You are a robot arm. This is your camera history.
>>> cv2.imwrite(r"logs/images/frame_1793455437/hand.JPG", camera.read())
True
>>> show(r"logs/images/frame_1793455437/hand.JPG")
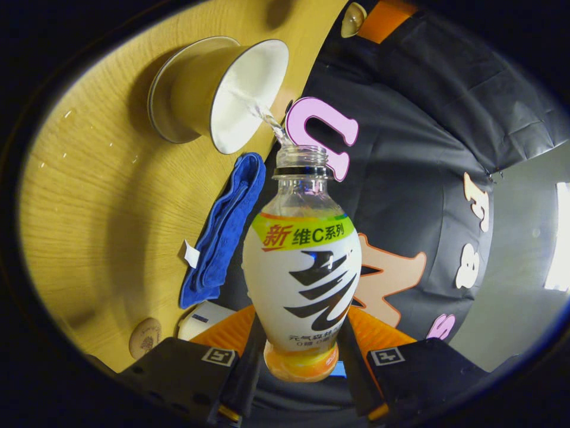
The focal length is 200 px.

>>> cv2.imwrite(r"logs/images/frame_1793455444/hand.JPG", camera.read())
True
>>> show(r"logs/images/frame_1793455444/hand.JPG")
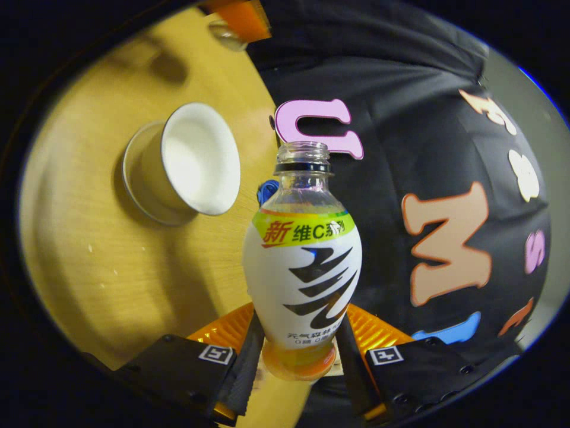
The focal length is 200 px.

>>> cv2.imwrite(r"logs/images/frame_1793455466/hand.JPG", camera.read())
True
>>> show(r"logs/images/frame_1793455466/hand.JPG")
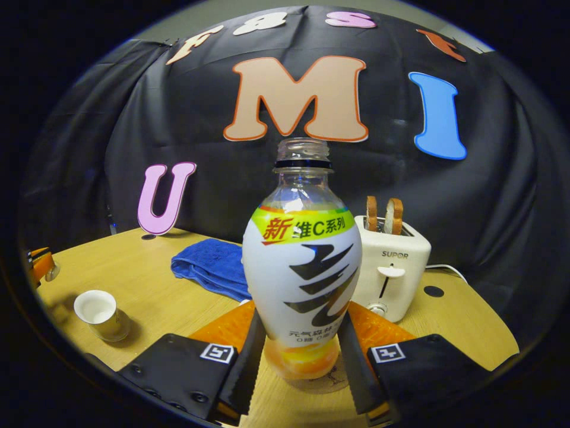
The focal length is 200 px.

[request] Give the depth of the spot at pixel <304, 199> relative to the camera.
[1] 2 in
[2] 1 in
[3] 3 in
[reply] [3]
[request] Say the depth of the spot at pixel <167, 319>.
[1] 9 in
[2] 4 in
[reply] [1]
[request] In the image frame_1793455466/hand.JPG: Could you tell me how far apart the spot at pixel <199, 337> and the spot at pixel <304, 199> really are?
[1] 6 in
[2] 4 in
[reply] [2]
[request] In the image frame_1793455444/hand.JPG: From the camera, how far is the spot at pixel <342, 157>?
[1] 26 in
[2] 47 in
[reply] [1]
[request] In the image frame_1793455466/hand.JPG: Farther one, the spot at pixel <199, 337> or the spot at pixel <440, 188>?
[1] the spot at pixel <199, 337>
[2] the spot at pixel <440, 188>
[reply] [2]
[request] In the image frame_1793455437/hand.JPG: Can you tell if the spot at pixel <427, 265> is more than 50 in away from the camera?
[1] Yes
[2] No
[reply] [2]
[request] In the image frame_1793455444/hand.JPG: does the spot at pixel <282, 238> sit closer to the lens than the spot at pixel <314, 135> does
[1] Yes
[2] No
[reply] [1]
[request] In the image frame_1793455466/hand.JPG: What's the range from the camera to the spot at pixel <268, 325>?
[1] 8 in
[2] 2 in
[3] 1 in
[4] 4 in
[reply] [4]
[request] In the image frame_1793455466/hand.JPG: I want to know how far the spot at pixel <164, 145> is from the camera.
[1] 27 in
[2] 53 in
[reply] [1]
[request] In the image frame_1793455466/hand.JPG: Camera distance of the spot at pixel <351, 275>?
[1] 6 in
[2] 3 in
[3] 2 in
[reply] [2]
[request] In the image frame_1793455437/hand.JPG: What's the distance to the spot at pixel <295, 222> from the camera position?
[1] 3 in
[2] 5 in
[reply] [1]
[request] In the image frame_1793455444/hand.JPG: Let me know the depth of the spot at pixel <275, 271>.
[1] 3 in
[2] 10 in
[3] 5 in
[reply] [1]
